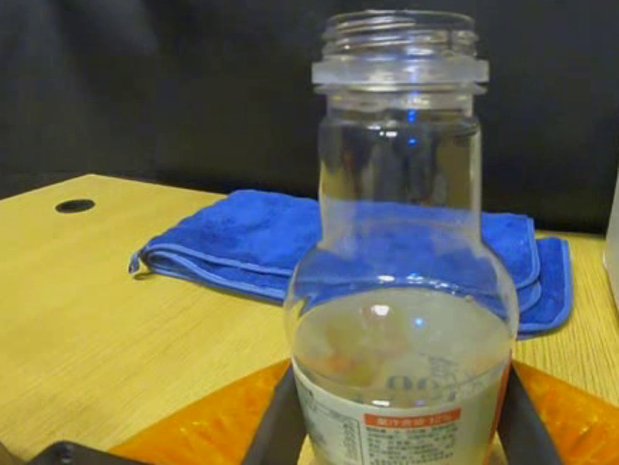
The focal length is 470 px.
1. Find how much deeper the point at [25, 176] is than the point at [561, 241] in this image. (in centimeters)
It's 46.4 centimetres deeper.
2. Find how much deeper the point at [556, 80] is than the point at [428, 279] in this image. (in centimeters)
It's 27.2 centimetres deeper.
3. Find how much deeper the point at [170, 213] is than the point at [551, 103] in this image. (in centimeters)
It's 17.8 centimetres deeper.
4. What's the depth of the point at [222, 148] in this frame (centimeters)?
I'd say 58.9 centimetres.
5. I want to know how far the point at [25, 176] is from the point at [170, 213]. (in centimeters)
That's roughly 53.9 centimetres.
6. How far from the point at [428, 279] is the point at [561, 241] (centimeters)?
Somewhere around 35.3 centimetres.
